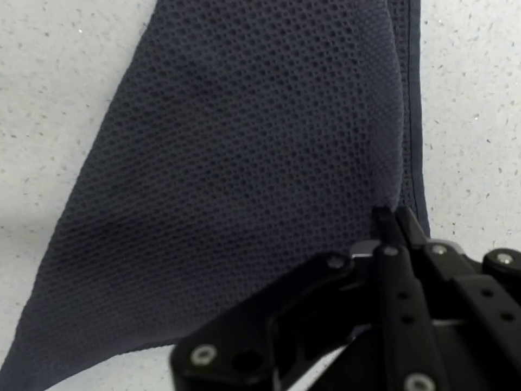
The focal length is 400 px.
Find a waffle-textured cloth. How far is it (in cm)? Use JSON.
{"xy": [258, 142], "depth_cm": 22.8}
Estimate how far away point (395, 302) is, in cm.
9.4
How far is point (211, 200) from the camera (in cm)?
23.4
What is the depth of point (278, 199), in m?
0.235
